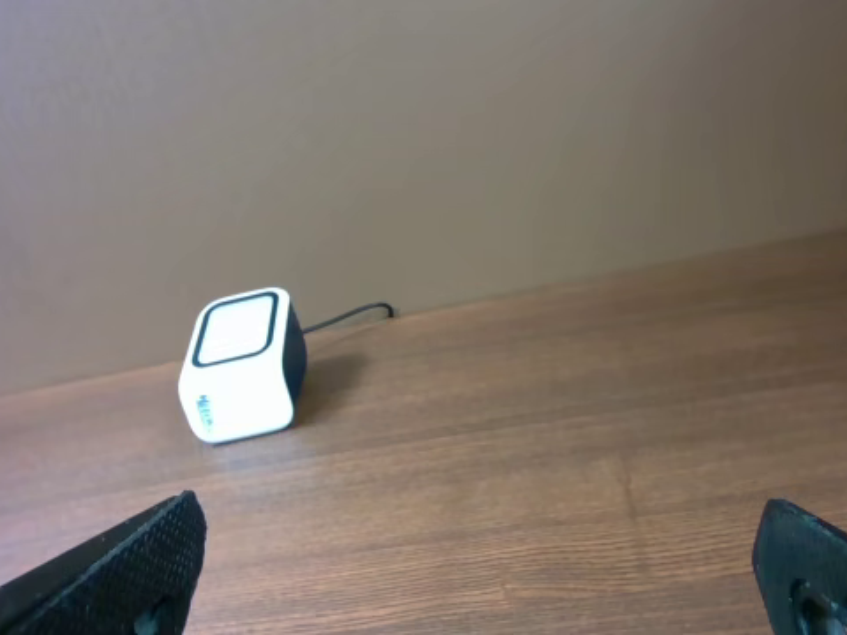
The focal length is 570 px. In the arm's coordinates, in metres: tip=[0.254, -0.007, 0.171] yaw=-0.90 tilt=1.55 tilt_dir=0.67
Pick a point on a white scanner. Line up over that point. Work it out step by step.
White scanner: at (244, 367)
Where the gripper would land: below the picture
Error right in the picture ~ -0.220 m
Error up in the picture ~ 0.326 m
Picture right, in the arm's axes = (cos(yaw), sin(yaw)) = (cos(-0.90), sin(-0.90)) = (0.622, -0.783)
Picture up, in the arm's axes = (-sin(yaw), cos(yaw)) = (0.783, 0.622)
Move = error right * picture right + error up * picture up = -0.220 * (0.622, -0.783) + 0.326 * (0.783, 0.622) = (0.118, 0.375) m
New position = tip + move = (0.254, -0.007) + (0.118, 0.375) = (0.372, 0.368) m
Distance to move = sqrt(0.118**2 + 0.375**2) = 0.393 m
Lined up before moving (within 0.02 m)? 0.393 >= 0.02, so no
